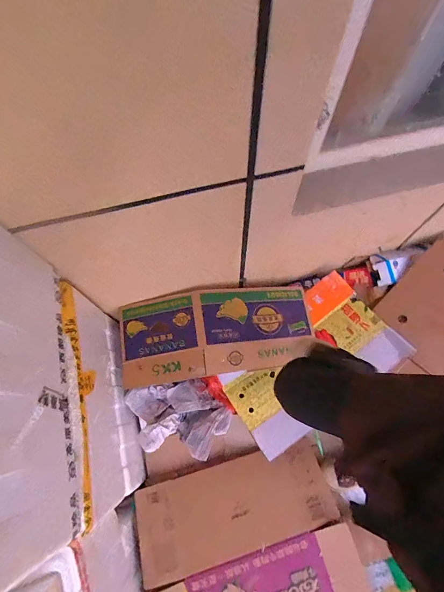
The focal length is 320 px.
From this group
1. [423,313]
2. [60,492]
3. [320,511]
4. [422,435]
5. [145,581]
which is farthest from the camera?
[423,313]

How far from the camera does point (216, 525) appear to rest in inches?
40.79

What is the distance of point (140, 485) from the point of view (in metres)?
1.096

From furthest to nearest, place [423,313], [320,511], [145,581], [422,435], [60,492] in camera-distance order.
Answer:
[423,313]
[320,511]
[145,581]
[60,492]
[422,435]

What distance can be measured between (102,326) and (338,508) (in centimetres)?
99.4

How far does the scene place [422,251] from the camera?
1.254 meters

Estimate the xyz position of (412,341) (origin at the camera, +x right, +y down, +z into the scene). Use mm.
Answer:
(688, 164, 1173)

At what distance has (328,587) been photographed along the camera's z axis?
0.972 meters

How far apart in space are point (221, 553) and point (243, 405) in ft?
1.450

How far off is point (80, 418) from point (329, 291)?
97.5 centimetres

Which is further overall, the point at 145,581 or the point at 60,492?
the point at 145,581

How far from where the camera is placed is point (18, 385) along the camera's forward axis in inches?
22.18

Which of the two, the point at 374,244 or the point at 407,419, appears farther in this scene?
the point at 374,244

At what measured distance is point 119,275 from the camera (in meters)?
1.110

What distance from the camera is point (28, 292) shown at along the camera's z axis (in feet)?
2.180

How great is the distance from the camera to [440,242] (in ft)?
4.017

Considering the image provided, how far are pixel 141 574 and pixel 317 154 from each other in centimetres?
127.3

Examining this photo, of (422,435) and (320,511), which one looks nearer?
(422,435)

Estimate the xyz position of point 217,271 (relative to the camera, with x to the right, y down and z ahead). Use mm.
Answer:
(-17, -90, 1174)

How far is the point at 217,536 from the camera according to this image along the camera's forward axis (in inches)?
40.07

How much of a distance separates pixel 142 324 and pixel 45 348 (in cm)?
46.7

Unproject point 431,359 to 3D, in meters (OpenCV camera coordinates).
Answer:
(0.729, 0.222, 1.131)

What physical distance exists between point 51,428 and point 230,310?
2.226 feet
